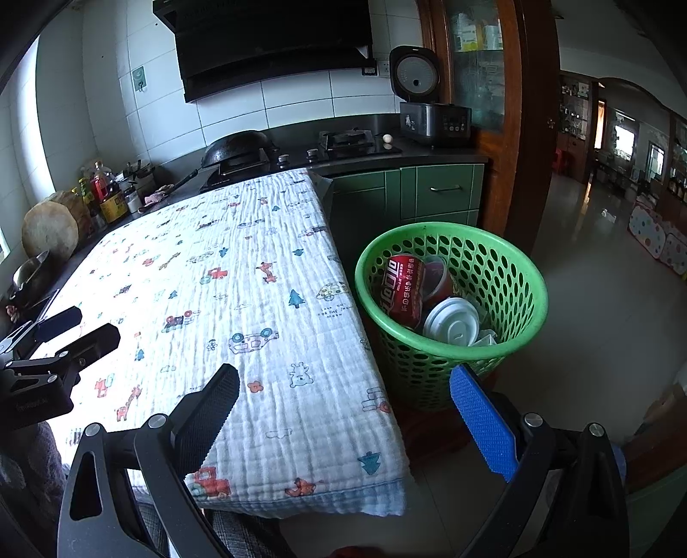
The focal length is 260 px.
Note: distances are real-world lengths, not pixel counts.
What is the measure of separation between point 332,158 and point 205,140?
71.9 cm

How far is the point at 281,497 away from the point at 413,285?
30.2cm

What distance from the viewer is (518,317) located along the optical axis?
0.331 metres

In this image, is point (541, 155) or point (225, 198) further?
point (541, 155)

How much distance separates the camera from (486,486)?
639 mm

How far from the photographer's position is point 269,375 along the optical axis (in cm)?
22.0

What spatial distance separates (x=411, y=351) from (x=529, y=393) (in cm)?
100.0

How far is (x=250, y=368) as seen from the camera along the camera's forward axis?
0.743 feet

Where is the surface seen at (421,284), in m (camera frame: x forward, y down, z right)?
(0.368, -0.011, 0.112)

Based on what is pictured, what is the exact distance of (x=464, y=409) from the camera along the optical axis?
0.091 meters

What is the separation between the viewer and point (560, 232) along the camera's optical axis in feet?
5.801

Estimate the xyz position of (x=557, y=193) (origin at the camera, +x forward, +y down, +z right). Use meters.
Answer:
(2.475, -1.326, 2.886)

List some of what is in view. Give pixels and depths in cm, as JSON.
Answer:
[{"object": "white lid", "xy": [451, 322], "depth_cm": 33.6}, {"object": "green basket", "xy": [528, 275], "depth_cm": 31.5}, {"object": "red cup", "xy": [402, 292], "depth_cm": 35.4}]

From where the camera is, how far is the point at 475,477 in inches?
26.69

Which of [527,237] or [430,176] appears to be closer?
[430,176]

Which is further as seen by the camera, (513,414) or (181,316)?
(181,316)

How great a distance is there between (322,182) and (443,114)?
0.582 meters

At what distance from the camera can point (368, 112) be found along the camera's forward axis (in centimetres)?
111.4
